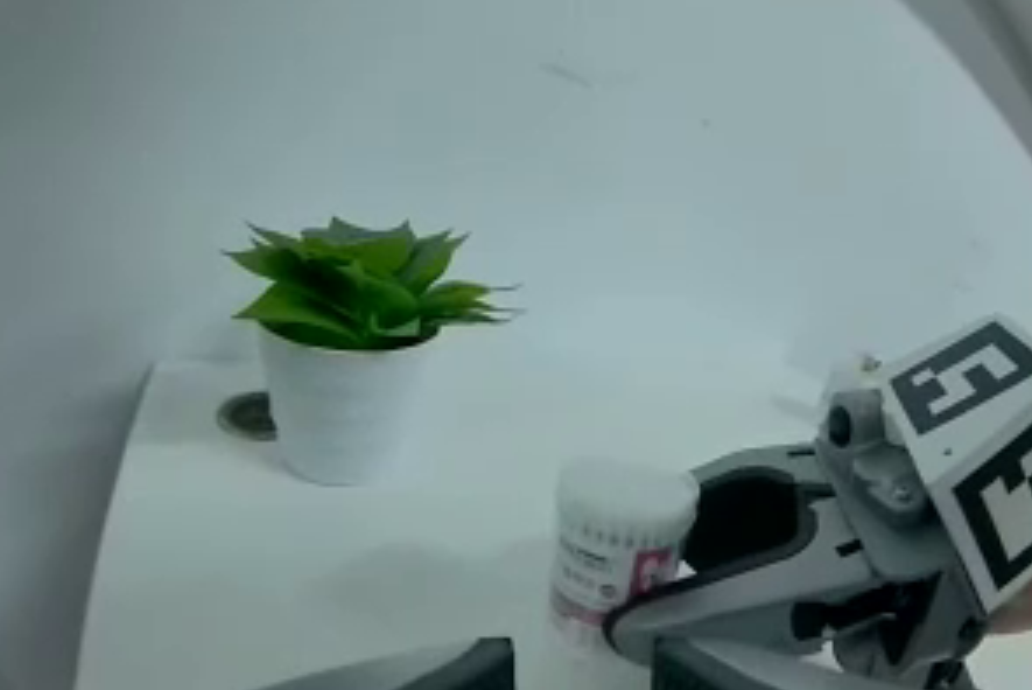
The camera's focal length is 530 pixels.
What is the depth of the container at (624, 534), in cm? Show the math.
Real size ≈ 4.4 cm
Opposite edges: (556, 550), (675, 558)
Size in pixels = √((675 − 556)² + (558 − 550)²) = 119 px
Distance = focal length × real size ÷ size in pixels = 530 × 4.4 ÷ 119 = 19.6 cm
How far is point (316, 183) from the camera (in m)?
0.375
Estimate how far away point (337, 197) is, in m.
0.388
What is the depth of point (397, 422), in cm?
30.5
